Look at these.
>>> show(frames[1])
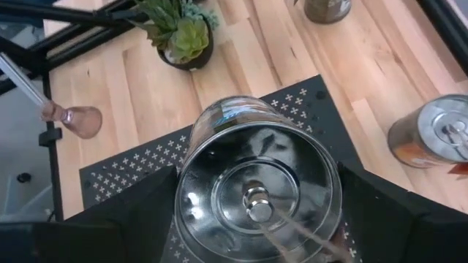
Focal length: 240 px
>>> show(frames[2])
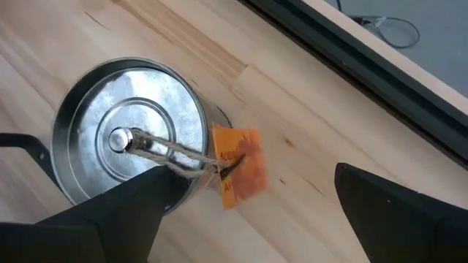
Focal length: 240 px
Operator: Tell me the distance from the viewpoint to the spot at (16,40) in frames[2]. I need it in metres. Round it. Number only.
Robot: 0.22
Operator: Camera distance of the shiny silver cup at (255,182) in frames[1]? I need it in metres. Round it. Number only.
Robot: 0.10
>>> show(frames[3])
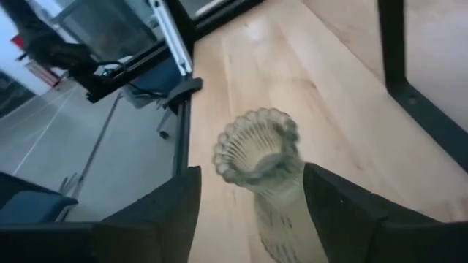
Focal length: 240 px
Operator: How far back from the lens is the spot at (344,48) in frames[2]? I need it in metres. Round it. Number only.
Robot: 0.17
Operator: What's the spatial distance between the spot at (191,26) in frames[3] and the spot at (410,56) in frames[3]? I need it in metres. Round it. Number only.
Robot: 0.38
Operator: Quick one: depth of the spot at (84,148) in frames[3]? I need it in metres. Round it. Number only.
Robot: 2.55
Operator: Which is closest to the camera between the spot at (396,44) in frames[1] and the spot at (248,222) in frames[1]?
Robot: spot at (248,222) in frames[1]
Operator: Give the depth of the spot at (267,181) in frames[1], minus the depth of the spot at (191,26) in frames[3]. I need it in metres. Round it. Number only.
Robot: -0.36
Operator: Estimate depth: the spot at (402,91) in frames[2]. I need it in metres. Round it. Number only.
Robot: 0.16
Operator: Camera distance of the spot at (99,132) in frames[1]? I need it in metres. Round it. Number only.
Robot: 0.48
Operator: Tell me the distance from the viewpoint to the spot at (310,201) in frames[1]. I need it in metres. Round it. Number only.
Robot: 0.11
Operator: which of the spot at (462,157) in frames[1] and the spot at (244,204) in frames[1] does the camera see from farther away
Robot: spot at (462,157) in frames[1]
